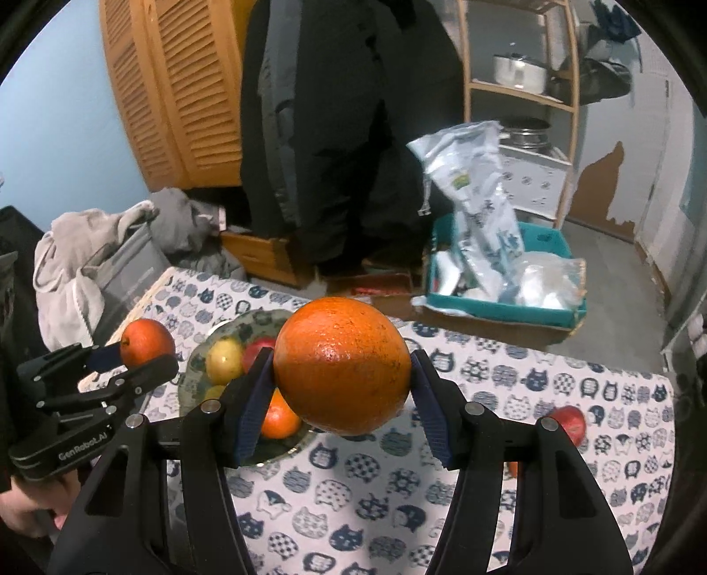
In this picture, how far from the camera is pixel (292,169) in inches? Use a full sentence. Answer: The z-distance from the camera to pixel (292,169) is 20.9 inches.
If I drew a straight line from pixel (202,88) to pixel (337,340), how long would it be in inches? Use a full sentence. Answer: The estimated distance from pixel (337,340) to pixel (202,88) is 32.2 inches.
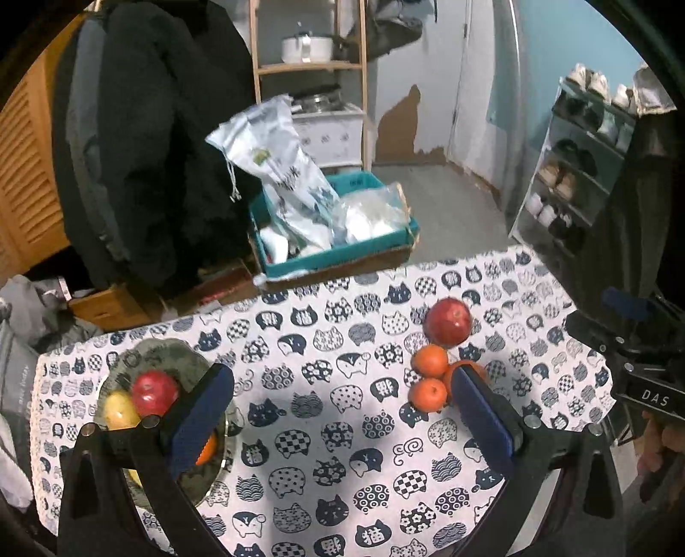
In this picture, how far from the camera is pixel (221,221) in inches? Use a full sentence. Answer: The z-distance from the camera to pixel (221,221) is 21.7 inches.
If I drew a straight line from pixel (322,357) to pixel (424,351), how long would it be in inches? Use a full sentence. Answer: The estimated distance from pixel (424,351) to pixel (322,357) is 5.4 inches.
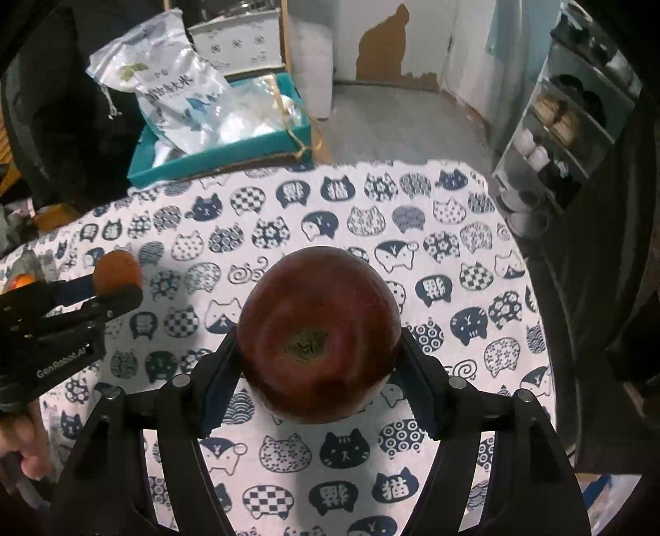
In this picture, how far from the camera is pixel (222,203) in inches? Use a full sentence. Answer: The z-distance from the camera to pixel (222,203) is 10.9 inches.
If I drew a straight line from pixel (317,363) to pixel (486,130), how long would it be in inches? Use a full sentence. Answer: The estimated distance from pixel (486,130) to pixel (317,363) is 61.6 inches.
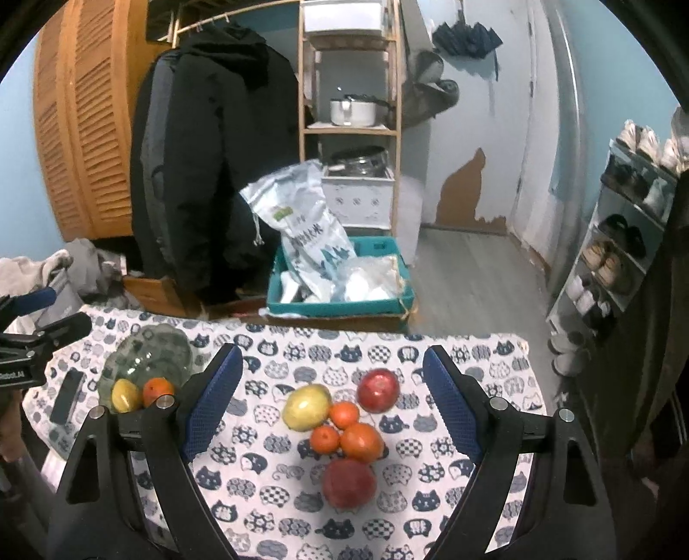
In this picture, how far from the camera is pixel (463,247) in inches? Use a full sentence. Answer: The z-distance from the camera to pixel (463,247) is 58.6 inches.
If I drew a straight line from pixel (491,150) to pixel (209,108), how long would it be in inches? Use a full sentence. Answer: The estimated distance from pixel (209,108) to pixel (491,150) is 61.4 inches.
